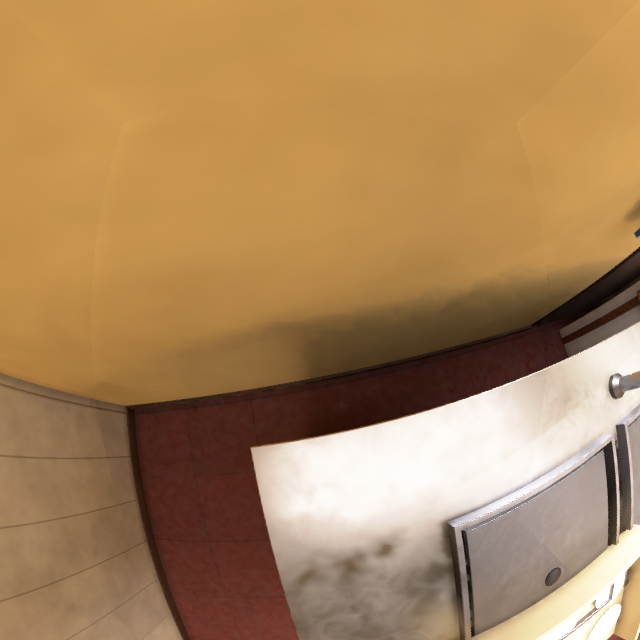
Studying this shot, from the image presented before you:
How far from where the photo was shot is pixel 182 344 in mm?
636

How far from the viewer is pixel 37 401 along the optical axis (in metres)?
0.693

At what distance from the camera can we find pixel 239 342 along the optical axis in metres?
0.699

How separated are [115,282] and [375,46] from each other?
16.95 inches

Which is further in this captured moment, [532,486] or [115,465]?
[115,465]

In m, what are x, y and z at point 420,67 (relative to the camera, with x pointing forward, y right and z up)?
(0.167, 0.084, 0.210)

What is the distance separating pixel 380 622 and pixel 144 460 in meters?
1.408

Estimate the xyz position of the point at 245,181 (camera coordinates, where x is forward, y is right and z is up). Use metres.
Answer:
(0.264, -0.075, 0.139)

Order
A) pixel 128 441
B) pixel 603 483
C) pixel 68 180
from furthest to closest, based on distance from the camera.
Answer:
pixel 128 441 → pixel 603 483 → pixel 68 180

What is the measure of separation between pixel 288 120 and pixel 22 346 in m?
0.767

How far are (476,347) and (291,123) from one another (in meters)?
1.542

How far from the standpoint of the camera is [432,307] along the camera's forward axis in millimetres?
740

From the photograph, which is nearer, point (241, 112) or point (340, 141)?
point (241, 112)

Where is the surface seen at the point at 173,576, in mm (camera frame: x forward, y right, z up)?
(996, -794, -1390)

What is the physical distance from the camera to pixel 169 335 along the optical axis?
57.3cm

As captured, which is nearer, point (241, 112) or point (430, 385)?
point (241, 112)

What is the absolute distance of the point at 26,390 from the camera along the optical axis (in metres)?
0.649

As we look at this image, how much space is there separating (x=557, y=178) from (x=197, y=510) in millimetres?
1752

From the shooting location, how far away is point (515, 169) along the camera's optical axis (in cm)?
28.9

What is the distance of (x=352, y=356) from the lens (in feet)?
3.547

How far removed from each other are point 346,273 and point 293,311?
15.6cm

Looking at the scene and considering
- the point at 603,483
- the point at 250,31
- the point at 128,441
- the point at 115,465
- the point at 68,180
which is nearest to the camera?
the point at 250,31

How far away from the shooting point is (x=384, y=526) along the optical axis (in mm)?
416
